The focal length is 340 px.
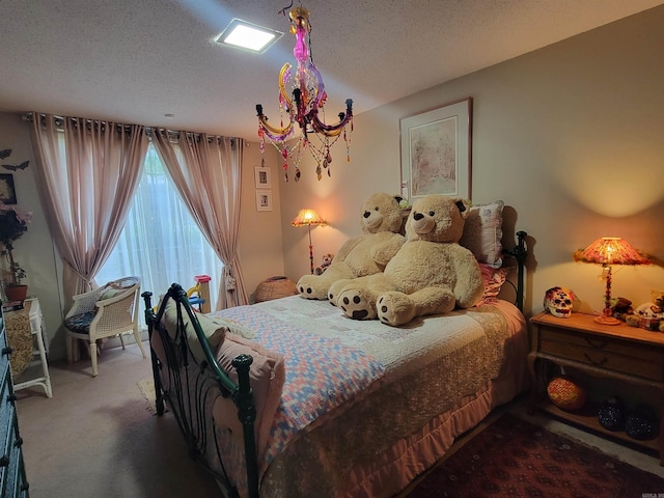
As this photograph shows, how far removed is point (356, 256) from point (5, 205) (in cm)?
308

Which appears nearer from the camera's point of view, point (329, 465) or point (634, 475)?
point (329, 465)

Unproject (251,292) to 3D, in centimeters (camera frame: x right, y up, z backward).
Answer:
(-112, -60, -468)

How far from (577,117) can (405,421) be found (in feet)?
6.98

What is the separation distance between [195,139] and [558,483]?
4.33 m

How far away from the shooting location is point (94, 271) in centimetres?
344

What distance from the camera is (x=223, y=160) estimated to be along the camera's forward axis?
4.21 meters

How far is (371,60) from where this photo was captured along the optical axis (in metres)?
2.31

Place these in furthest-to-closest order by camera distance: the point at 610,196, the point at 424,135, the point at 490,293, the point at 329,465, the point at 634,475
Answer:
the point at 424,135, the point at 490,293, the point at 610,196, the point at 634,475, the point at 329,465

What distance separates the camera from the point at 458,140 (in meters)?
2.74

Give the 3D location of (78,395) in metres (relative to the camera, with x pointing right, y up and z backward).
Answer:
(-2.03, -1.17, -2.68)

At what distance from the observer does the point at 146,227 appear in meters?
3.81

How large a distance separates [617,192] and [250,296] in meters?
4.02

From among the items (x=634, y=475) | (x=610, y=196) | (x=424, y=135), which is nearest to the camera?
(x=634, y=475)

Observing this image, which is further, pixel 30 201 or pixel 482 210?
pixel 30 201

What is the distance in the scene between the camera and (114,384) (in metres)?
2.84

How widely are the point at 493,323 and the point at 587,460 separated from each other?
0.81m

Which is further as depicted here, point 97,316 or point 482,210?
point 97,316

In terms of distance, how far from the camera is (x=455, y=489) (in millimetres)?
1624

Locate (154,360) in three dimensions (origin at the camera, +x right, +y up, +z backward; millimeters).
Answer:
(-1225, -768, -2309)

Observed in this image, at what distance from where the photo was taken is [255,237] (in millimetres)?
4648

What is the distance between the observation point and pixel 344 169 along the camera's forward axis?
3.81 metres

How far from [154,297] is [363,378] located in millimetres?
3509
